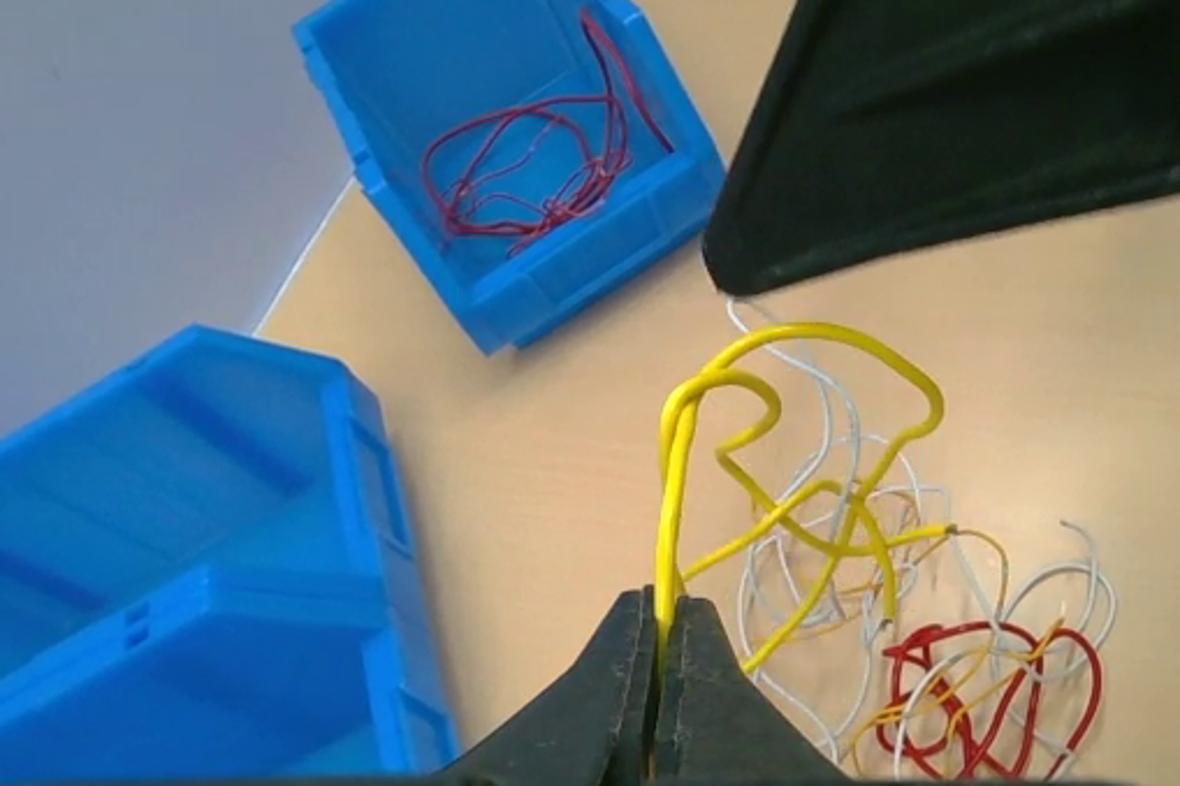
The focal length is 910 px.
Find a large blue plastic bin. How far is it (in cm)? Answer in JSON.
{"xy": [462, 28], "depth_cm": 55.4}
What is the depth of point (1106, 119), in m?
0.12
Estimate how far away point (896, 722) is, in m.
0.33
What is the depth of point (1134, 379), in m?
0.36
